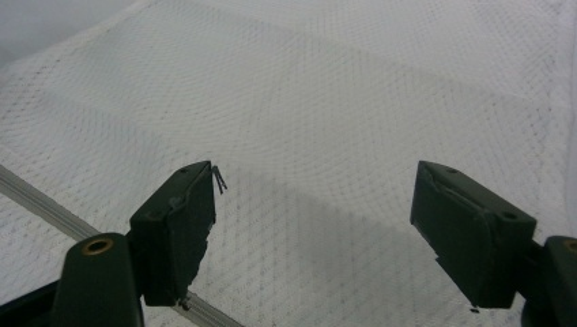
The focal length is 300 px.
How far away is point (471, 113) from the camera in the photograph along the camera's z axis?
0.21 meters

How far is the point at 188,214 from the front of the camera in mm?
77

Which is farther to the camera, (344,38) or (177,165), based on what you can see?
(344,38)

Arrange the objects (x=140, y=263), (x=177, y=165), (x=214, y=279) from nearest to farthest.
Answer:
(x=140, y=263) → (x=214, y=279) → (x=177, y=165)

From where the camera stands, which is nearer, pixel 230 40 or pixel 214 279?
pixel 214 279

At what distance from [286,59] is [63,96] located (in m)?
0.18

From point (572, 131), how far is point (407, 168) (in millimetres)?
122

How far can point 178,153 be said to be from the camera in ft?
0.65

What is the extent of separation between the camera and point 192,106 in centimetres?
22.3

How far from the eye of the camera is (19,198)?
0.18 meters

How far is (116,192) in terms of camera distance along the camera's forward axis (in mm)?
180

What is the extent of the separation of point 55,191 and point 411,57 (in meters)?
0.28

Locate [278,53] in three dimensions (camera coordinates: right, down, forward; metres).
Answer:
(-0.009, -0.096, 0.259)

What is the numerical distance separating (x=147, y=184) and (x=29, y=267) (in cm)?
7.0

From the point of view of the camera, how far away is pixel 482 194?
0.08 m

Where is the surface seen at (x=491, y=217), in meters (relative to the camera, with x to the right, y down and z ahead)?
(0.047, 0.012, 0.068)

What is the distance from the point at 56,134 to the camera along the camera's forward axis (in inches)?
8.20

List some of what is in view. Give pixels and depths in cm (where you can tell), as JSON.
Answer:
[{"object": "zipper", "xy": [33, 195], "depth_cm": 17.9}, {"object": "mesh", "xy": [327, 87]}]
